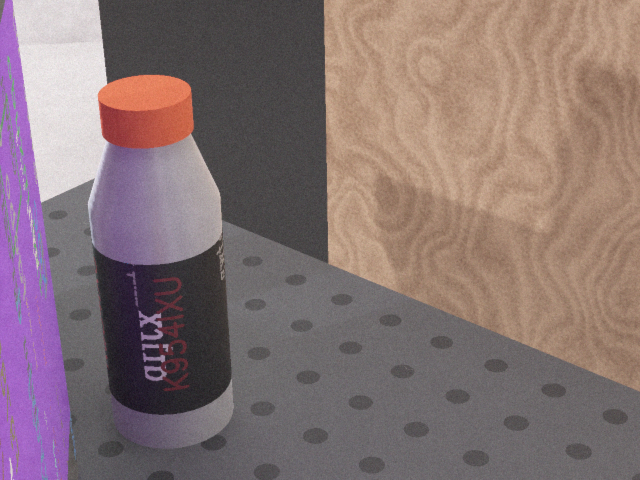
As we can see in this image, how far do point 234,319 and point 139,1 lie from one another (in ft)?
4.026

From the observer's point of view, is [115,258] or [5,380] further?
[115,258]

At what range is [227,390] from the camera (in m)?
0.460

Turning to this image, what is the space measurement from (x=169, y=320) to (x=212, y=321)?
1.7cm

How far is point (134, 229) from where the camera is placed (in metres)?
0.411

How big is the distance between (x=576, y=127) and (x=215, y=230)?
31.0 cm

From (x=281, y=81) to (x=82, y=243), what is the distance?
3.290ft

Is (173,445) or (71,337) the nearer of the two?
(173,445)

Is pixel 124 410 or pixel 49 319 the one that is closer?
pixel 49 319

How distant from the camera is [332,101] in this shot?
790 millimetres

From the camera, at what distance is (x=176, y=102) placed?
403 mm

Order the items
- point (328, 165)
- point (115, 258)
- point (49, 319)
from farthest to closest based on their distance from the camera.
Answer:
point (328, 165) > point (115, 258) > point (49, 319)

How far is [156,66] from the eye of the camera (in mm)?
1715

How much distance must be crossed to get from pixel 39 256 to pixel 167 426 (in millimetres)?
101

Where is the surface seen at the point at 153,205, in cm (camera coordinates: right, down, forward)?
(-5.4, -1.1, 40.9)

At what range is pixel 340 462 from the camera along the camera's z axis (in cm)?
44.5

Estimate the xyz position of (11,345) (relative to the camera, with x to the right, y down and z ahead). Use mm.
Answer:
(-71, 24, 291)

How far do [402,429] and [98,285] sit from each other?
121mm

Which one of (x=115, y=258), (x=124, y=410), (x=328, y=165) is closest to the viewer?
(x=115, y=258)

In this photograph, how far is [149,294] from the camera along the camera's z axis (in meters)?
0.422

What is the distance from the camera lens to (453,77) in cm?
72.0

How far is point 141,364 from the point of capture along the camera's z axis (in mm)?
437

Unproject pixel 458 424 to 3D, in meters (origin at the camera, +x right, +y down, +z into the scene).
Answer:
(0.050, 0.067, 0.463)
